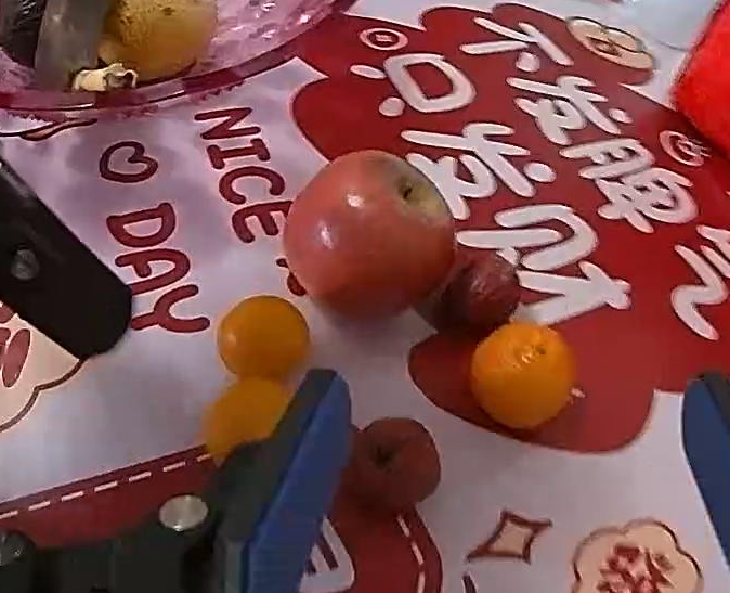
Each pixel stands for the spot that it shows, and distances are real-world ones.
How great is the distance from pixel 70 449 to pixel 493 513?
15.6 centimetres

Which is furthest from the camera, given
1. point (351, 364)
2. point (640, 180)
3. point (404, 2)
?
point (404, 2)

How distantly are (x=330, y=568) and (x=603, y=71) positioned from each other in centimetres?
38.8

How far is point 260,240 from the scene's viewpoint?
0.967ft

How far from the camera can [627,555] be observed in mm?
227

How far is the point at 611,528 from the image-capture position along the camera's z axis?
23.4 centimetres

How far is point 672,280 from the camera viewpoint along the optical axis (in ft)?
1.050

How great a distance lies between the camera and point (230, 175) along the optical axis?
1.032 ft

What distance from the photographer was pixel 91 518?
20.9cm

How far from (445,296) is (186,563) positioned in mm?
209

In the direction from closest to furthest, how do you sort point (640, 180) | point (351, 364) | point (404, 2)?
point (351, 364), point (640, 180), point (404, 2)

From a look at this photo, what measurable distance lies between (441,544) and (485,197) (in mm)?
182

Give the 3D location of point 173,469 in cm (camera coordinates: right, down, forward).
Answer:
(-7.0, 6.2, 22.6)

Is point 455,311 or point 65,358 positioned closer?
point 65,358

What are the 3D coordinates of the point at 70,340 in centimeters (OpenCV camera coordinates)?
(-6.0, 1.0, 12.5)

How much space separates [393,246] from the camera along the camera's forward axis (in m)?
0.240

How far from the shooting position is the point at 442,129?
0.362 metres

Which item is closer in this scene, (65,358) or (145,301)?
(65,358)

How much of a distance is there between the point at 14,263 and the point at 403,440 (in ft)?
0.488

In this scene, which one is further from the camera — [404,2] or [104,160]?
[404,2]

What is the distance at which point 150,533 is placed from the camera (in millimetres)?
80

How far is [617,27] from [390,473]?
441mm

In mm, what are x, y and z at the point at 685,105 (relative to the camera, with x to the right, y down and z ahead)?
(221, -132, 409)
